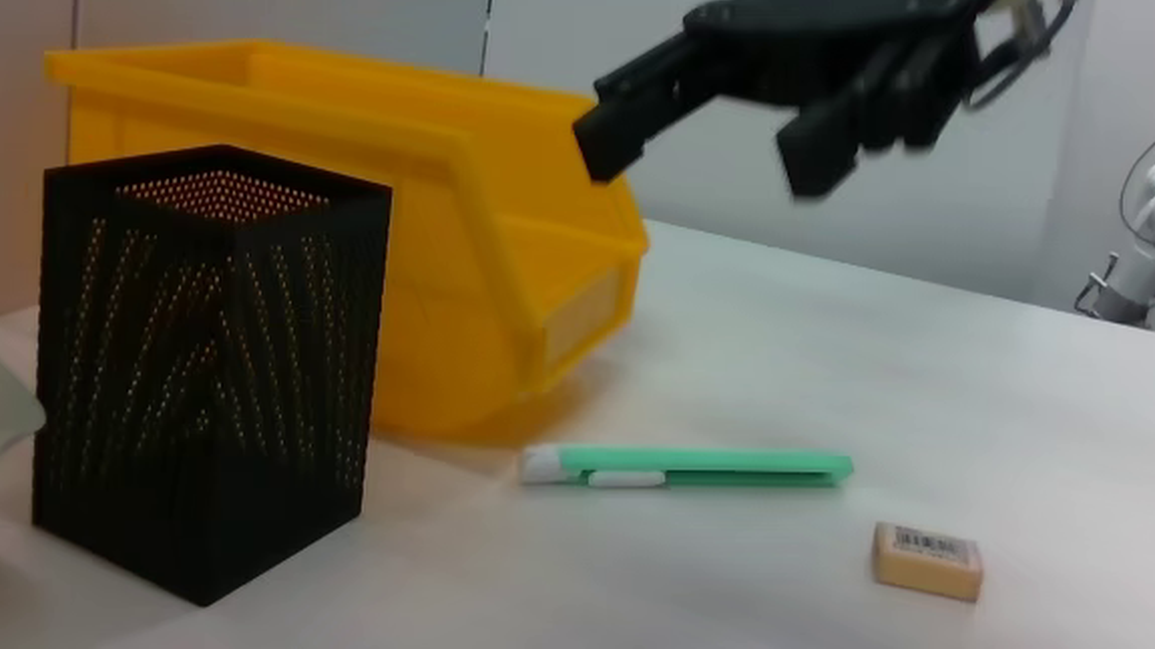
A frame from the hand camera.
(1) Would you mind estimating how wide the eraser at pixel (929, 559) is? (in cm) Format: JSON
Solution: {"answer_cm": 1.9}
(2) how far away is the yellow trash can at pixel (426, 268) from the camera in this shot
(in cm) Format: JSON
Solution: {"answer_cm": 43.9}
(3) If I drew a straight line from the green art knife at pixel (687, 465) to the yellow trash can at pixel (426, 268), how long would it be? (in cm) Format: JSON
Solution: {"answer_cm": 11.7}
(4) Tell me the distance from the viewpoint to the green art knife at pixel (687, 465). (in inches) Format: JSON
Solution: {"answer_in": 17.3}
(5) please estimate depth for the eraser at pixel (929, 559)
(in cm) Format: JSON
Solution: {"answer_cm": 39.0}
